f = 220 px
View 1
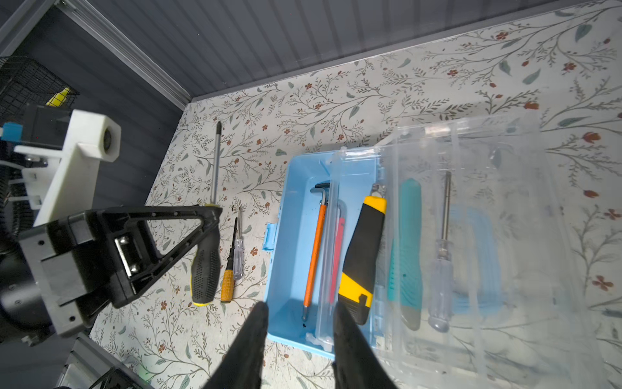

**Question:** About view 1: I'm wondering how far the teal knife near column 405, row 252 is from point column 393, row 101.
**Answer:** 11.8 in.

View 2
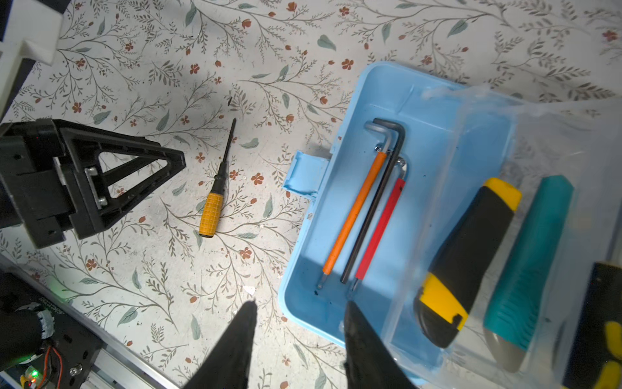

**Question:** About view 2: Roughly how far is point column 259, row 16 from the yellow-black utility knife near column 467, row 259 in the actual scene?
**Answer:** 15.8 in.

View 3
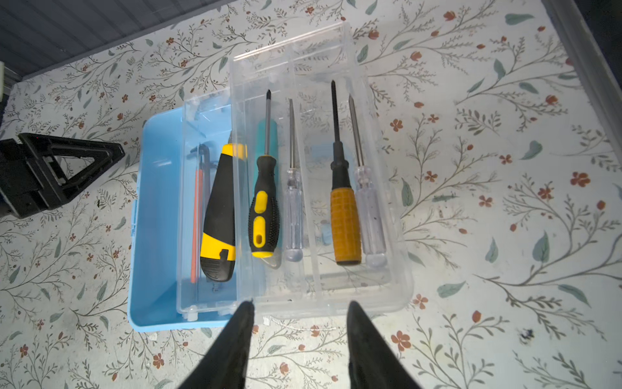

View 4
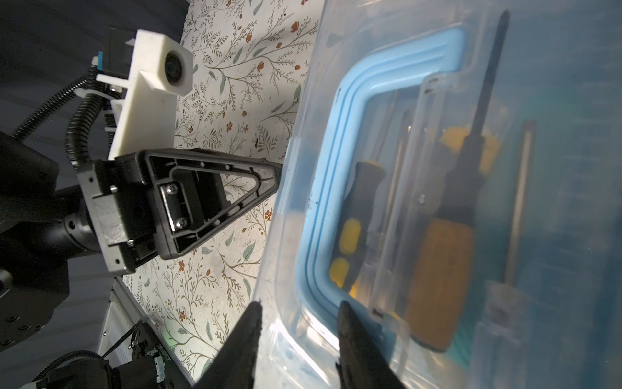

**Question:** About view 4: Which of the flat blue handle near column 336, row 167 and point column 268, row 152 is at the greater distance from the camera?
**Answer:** Point column 268, row 152.

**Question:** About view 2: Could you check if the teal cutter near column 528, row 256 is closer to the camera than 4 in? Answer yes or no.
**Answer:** No.

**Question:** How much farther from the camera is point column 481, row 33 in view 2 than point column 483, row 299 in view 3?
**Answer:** 2.5 in.

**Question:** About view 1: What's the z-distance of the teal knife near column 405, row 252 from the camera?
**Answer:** 9.6 in.

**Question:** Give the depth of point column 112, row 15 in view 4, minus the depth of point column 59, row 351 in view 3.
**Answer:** 5.0 in.

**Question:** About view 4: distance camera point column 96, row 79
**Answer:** 5.7 in.

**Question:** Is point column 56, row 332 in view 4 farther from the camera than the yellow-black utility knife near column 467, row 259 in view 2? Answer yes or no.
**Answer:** Yes.

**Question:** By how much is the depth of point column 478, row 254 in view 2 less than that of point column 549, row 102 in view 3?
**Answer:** 3.2 in.

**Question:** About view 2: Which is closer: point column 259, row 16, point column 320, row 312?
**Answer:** Point column 320, row 312.

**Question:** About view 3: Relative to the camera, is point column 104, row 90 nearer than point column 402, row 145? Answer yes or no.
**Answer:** No.

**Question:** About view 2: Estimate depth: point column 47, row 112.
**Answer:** 14.3 in.

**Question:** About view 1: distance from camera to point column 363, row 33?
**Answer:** 19.6 in.

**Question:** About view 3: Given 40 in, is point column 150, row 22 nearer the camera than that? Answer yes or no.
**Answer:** Yes.

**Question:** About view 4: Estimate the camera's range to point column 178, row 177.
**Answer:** 5.4 in.

